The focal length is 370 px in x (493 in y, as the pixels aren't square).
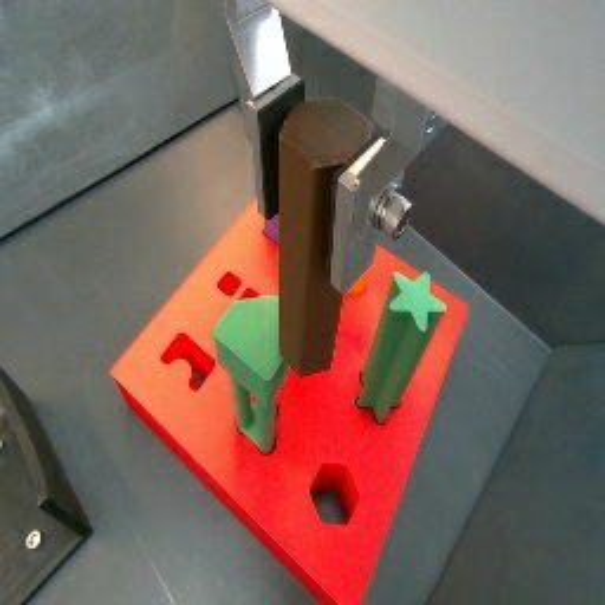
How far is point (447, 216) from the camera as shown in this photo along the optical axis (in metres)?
0.428

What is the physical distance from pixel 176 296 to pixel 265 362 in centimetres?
17.0

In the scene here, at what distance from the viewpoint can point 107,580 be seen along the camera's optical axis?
27.7cm

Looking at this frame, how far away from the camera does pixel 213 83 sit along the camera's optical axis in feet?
1.797

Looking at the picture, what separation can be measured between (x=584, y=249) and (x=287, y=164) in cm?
34.9

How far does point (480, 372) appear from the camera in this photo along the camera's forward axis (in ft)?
1.234

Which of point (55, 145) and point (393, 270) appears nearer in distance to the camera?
point (393, 270)

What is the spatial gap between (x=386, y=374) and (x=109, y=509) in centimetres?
23.7

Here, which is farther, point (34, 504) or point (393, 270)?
point (393, 270)

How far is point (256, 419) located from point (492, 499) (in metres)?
0.205

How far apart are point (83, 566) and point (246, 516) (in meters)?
0.132

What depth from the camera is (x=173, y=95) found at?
517mm

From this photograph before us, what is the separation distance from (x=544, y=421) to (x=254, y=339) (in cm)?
28.6

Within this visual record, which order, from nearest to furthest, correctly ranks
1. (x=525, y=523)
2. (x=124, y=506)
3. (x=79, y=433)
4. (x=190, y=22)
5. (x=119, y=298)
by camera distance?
(x=525, y=523), (x=124, y=506), (x=79, y=433), (x=119, y=298), (x=190, y=22)

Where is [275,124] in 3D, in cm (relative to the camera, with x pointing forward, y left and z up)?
(14.0, 0.8, 5.1)

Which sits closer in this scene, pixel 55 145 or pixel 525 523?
pixel 525 523

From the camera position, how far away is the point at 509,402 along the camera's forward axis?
362 millimetres

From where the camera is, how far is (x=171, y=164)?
1.626 ft

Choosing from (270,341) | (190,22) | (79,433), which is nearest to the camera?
(270,341)

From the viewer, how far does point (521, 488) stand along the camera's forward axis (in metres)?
0.299

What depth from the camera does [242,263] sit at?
35.9 centimetres

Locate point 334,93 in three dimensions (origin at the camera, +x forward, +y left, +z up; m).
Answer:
(0.489, -0.051, 0.209)

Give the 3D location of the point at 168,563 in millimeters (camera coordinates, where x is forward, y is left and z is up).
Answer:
(284, 98, -152)
